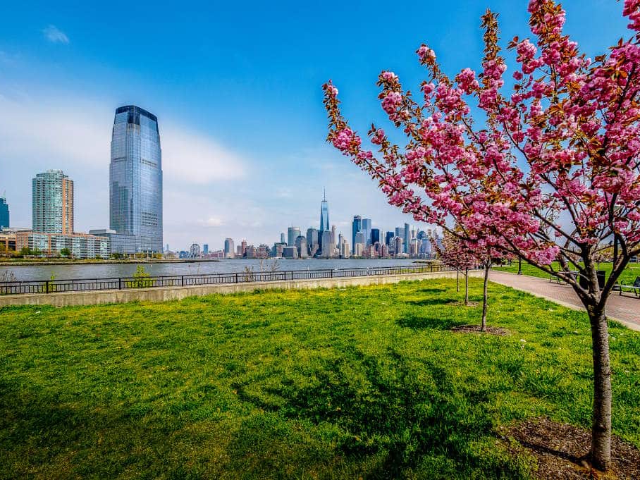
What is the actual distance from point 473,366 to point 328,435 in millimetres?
3724

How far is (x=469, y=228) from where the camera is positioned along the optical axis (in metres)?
3.83

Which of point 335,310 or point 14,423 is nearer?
point 14,423

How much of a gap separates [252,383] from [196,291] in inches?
506

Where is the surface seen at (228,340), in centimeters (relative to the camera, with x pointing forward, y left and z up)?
(852, 261, -287)

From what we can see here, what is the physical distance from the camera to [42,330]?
31.8 feet

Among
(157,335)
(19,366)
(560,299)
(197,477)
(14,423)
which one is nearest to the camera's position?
(197,477)

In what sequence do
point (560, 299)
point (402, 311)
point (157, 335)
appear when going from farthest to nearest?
point (560, 299) > point (402, 311) > point (157, 335)

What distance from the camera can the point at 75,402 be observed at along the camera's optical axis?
5129 mm

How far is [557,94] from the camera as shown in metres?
3.33

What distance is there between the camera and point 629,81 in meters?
2.83

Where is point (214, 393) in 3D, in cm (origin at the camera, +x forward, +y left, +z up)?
(539, 189, -277)

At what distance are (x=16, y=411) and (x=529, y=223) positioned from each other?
312 inches

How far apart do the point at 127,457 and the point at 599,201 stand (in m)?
6.42

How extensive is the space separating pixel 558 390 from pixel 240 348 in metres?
6.81

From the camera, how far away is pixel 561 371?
594 cm

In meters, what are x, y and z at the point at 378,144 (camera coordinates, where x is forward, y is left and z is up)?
(4.27, -0.84, 1.37)

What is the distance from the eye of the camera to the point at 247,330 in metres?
9.57

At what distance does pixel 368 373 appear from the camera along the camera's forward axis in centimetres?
610

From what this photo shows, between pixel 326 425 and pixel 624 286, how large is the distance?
62.1 feet

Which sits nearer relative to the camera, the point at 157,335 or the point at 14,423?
the point at 14,423

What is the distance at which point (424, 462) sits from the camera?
3585mm
